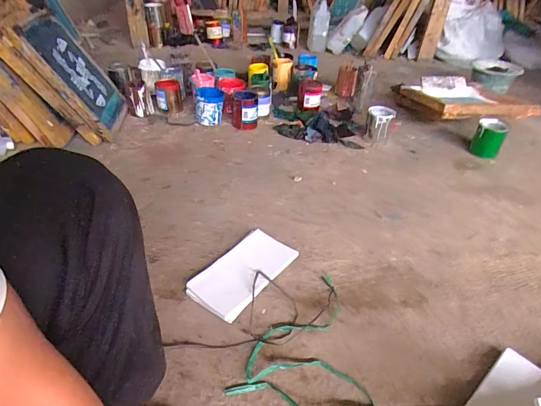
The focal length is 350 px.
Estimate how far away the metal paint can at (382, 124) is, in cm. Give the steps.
Opposite edges: (379, 105), (379, 142)
Real size ≈ 15.5 cm
Apparent size = 142 − 105 = 37 px
Depth = focal length × real size ÷ apparent size = 350 × 15.5 ÷ 37 = 146.6 cm
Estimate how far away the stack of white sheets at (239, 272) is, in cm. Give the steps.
Opposite edges: (273, 237), (204, 307)
Real size ≈ 24.6 cm
Apparent size = √((273 − 204)² + (307 − 237)²) = 98 px
Depth = focal length × real size ÷ apparent size = 350 × 24.6 ÷ 98 = 87.9 cm
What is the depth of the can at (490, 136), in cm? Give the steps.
Opposite edges: (497, 118), (480, 157)
Real size ≈ 16.8 cm
Apparent size = √((497 − 480)² + (157 − 118)²) = 43 px
Depth = focal length × real size ÷ apparent size = 350 × 16.8 ÷ 43 = 136.7 cm
